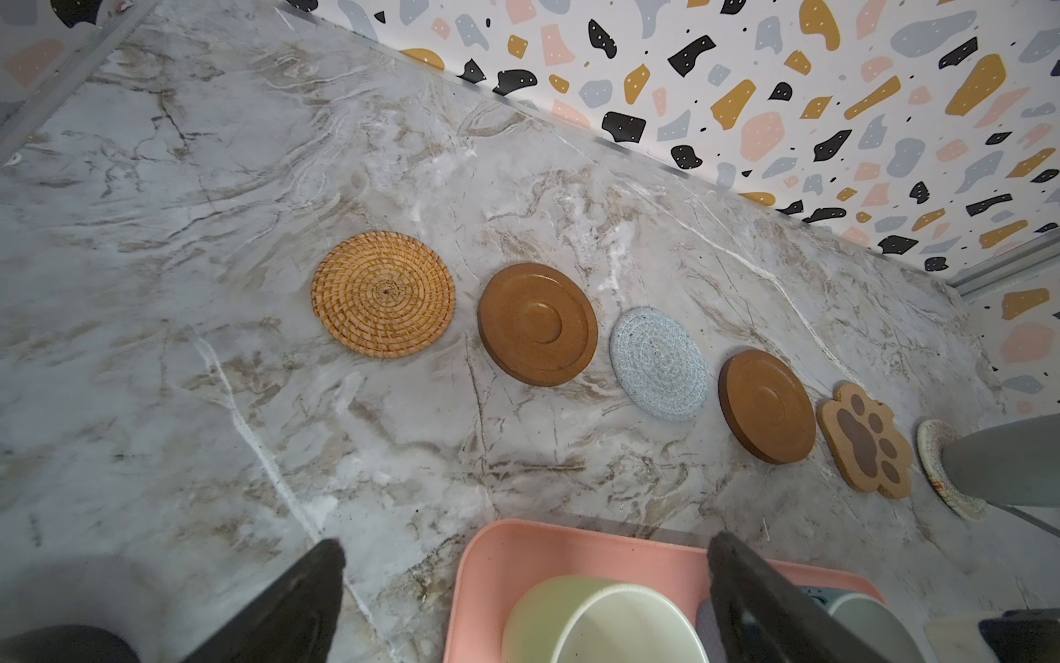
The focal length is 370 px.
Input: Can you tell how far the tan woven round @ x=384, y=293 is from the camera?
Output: 0.295 m.
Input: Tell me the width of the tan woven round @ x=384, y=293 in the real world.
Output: 0.105 m.
